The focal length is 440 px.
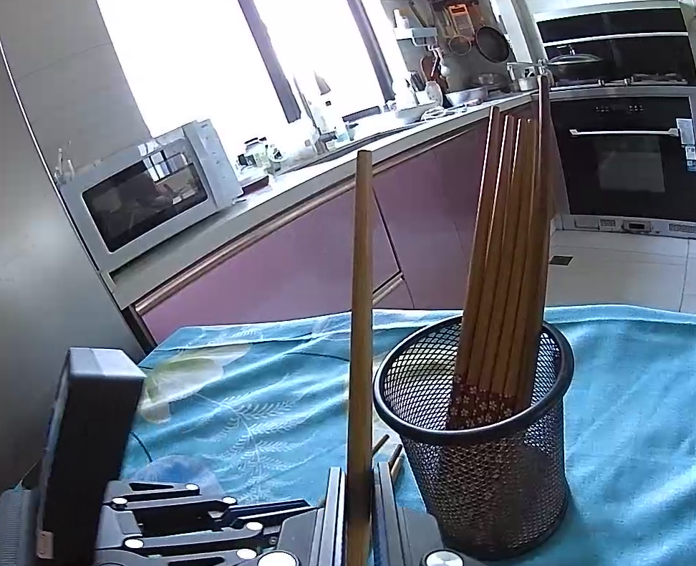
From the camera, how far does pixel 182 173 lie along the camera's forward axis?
0.996 meters

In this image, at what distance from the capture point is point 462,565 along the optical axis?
0.220ft

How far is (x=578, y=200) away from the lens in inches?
84.37

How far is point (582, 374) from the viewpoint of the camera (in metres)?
0.272

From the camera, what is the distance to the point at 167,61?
1.445 meters

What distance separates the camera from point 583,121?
189.3cm

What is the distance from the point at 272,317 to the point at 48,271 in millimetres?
521

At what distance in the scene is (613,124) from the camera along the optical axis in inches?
70.45

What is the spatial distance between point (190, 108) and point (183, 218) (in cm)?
76.5

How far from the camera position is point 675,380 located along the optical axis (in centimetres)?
23.4

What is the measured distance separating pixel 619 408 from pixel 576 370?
0.047 meters

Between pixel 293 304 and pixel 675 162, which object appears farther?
pixel 675 162

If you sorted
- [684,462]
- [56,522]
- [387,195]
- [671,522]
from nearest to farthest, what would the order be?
[56,522]
[671,522]
[684,462]
[387,195]

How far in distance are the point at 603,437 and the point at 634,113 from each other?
211.4 centimetres

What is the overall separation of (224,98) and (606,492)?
5.950 ft

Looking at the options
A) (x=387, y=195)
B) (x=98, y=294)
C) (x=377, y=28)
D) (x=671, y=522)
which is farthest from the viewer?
(x=377, y=28)

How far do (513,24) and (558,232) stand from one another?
1.347 m

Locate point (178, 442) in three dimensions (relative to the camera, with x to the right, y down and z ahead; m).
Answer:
(-0.161, 0.144, 0.372)

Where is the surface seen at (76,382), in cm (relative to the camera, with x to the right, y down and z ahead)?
(-9.0, 2.9, 12.3)

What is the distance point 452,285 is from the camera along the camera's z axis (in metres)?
1.531

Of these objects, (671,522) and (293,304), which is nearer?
(671,522)

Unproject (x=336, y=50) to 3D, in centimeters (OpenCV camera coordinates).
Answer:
(-6.1, -124.4, 210.3)

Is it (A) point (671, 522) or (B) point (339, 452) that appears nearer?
(A) point (671, 522)
